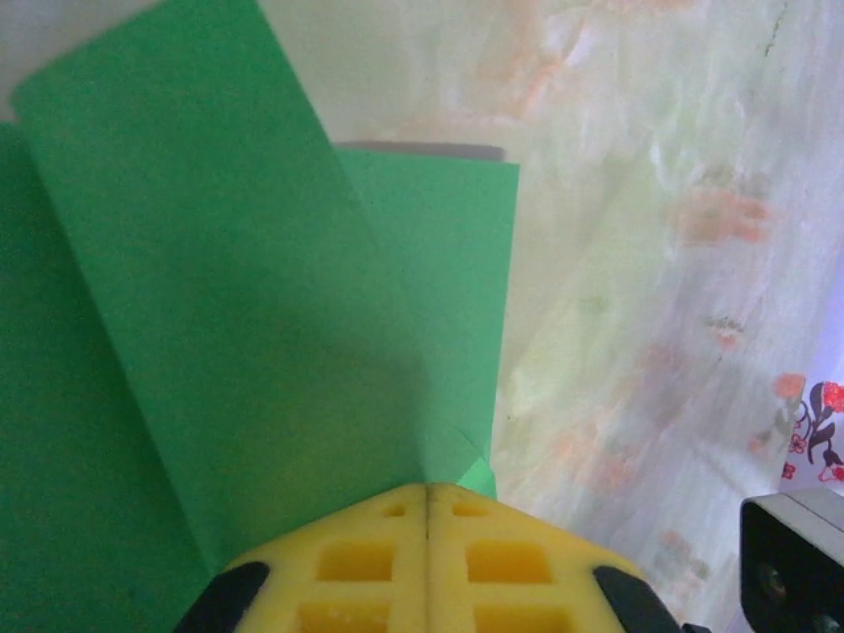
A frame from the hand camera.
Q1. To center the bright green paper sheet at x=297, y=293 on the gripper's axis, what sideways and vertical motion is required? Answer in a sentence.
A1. Getting the TCP in line with the bright green paper sheet at x=297, y=293 takes 1.7 cm to the left and 4.2 cm up.

